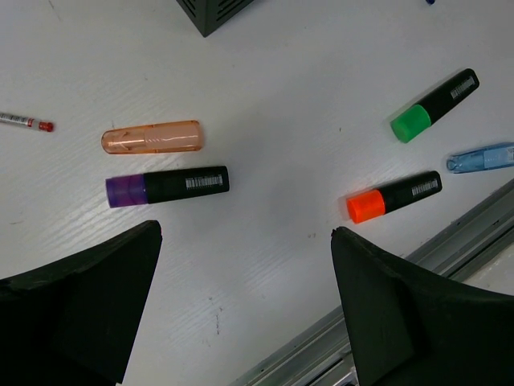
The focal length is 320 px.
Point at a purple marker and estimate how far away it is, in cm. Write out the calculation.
Location: (159, 186)
Edge pixels: (106, 193), (228, 178)
Apparent span = √((228 − 106)² + (193 − 178)²) = 123 px
Actual span ≈ 10.4 cm
Distance = focal length × actual span ÷ apparent span = 320 × 10.4 ÷ 123 = 27.1 cm
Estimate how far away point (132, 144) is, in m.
0.27
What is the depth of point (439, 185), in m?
0.33
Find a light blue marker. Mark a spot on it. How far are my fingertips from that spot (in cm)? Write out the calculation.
Where the fingertips would meet: pixel (244, 231), depth ≈ 14.9 cm
Light blue marker: pixel (493, 157), depth ≈ 33.5 cm
Ahead = object depth − fingertip depth = 33.5 − 14.9 = 18.6 cm
Right of the fingertips ≈ 26.0 cm
Down from the fingertips ≈ -5.8 cm
Distance = √(ahead² + right² + down²) = √(18.6² + 26.0² + (-5.8)²) = 32.5 cm
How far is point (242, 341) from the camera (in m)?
0.32
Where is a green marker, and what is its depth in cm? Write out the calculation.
Location: (432, 108)
Edge pixels: (395, 135), (476, 76)
Apparent span = √((476 − 395)² + (135 − 76)²) = 100 px
Actual span ≈ 10.7 cm
Distance = focal length × actual span ÷ apparent span = 320 × 10.7 ÷ 100 = 34.2 cm
